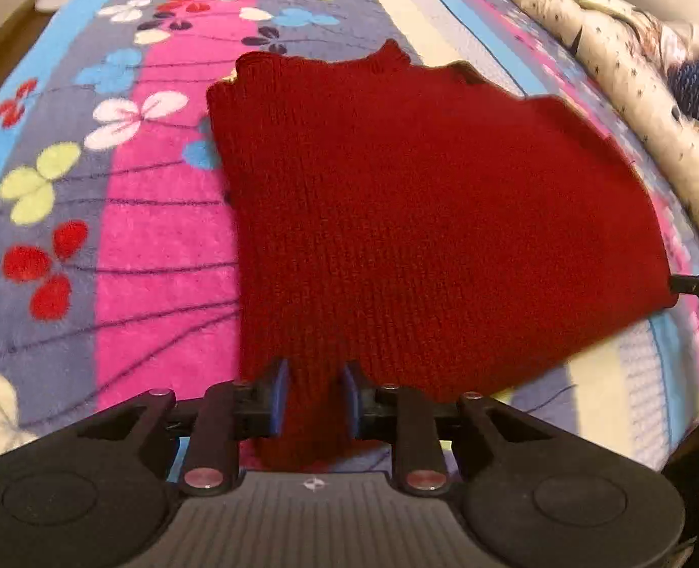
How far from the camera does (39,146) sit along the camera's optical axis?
18.9 cm

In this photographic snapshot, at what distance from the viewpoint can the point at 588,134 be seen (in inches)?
14.42

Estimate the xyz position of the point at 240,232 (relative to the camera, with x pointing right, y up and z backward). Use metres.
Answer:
(-0.061, 0.029, -0.203)

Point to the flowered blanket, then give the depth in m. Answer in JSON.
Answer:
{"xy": [156, 243], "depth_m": 0.191}

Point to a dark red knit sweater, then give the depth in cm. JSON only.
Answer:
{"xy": [430, 222], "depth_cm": 22.0}

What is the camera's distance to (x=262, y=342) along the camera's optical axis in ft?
0.558

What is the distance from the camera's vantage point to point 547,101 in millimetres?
383

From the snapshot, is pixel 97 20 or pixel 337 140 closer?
pixel 337 140

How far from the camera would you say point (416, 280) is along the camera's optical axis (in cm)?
20.0

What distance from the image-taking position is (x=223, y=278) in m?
0.195

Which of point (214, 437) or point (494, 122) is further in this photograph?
point (494, 122)

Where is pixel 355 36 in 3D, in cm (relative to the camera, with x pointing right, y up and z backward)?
(1.3, 30.6, -39.6)

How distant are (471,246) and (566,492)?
0.605ft

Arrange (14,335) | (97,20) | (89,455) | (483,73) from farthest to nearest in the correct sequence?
(483,73) > (97,20) > (14,335) > (89,455)

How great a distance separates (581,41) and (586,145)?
0.828m

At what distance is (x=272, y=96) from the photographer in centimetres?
23.3

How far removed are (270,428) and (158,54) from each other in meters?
0.345

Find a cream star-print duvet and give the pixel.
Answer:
(622, 70)

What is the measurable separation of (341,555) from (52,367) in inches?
6.83

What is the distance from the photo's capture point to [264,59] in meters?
0.248
